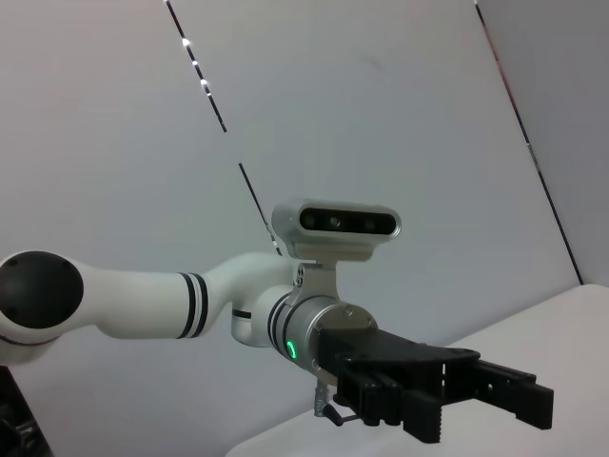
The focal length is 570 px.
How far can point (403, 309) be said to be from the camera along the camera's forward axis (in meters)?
0.865

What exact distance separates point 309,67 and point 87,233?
1.253ft

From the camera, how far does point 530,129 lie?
32.95 inches

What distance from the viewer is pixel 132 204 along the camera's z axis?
785 mm

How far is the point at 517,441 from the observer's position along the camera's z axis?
0.574 meters

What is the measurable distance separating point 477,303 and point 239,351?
0.364m

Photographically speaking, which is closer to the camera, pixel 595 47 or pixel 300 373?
pixel 595 47

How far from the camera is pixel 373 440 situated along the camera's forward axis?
2.258 feet

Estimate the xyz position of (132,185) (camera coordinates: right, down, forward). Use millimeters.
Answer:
(-241, -60, 783)

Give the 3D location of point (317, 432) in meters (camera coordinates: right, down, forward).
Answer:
(0.008, 0.269, 0.767)

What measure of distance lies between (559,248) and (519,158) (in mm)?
152

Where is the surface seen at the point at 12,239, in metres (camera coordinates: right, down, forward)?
(-0.391, 0.013, 0.764)

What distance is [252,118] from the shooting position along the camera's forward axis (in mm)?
809

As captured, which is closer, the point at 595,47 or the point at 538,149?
the point at 595,47

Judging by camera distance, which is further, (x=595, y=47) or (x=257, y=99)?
(x=257, y=99)

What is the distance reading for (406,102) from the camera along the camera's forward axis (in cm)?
83.8

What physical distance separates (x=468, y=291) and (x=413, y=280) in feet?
0.288

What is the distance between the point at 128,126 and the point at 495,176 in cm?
52.8

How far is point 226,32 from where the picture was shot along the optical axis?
2.606 ft

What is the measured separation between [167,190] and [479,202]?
45.3 centimetres

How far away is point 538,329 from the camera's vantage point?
0.793 metres
